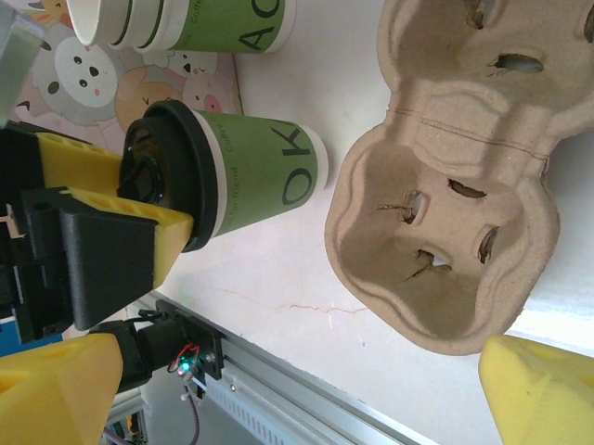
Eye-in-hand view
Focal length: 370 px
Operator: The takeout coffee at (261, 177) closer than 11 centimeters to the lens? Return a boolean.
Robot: false
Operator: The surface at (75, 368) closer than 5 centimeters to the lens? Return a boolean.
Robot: false
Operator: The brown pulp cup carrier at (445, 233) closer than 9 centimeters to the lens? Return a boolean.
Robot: false
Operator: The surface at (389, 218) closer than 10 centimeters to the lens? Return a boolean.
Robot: false
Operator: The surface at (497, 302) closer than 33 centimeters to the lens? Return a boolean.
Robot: true
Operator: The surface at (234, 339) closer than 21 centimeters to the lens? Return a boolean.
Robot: false
